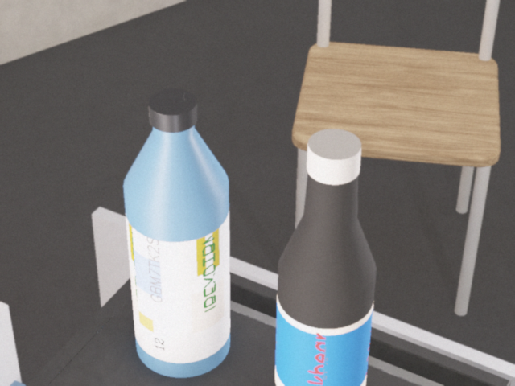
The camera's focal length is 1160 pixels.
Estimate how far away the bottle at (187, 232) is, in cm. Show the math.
Real span: about 6.7 cm
Edges: (127, 234), (229, 231)
Span in pixels = sqrt((229 - 127)^2 + (234 - 231)^2) = 102 px
Depth = focal length * real span / span in pixels = 1160 * 6.7 / 102 = 76.2 cm
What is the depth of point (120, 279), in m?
1.777
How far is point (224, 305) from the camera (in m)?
0.808
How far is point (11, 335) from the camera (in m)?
1.595
